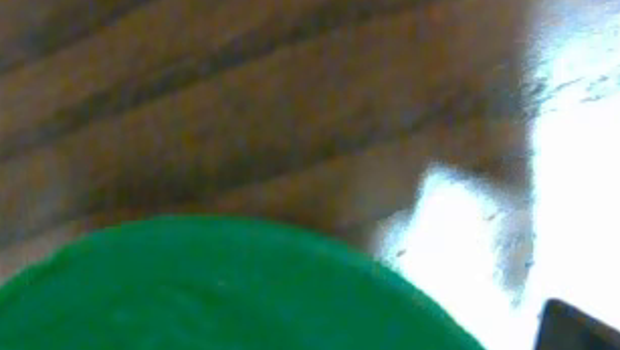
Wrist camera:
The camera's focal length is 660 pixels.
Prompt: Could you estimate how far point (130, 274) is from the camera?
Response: Approximately 7.5 cm

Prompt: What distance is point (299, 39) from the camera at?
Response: Approximately 8.3 cm

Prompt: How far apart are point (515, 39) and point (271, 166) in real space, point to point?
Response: Approximately 3.6 cm

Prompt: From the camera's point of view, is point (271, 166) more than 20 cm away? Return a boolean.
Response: False

